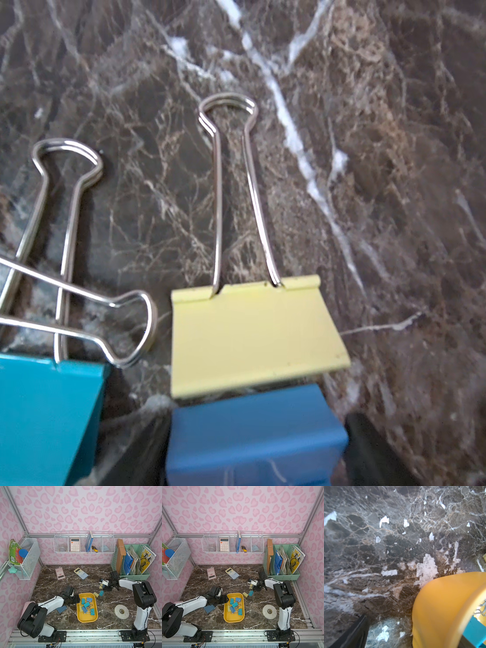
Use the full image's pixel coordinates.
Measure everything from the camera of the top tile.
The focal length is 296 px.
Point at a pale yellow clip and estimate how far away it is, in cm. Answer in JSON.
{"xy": [253, 337], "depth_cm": 9.1}
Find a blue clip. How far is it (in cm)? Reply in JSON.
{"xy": [253, 448], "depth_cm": 7.9}
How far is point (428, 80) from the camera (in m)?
0.126
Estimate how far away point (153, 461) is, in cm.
7.6
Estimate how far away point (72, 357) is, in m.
0.096
